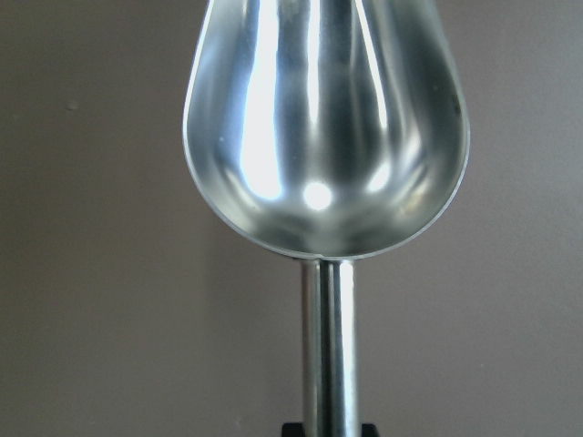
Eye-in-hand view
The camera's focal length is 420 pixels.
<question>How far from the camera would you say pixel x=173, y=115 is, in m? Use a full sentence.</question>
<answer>The image puts pixel x=173, y=115 at a depth of 0.269 m.</answer>
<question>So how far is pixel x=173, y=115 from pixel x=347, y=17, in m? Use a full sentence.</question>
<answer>The distance separating pixel x=173, y=115 and pixel x=347, y=17 is roughly 0.159 m.</answer>
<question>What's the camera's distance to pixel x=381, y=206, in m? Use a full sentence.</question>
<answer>Seen from the camera, pixel x=381, y=206 lies at a depth of 0.140 m.</answer>
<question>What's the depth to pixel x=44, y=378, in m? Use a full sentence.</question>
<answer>Pixel x=44, y=378 has a depth from the camera of 0.283 m.</answer>
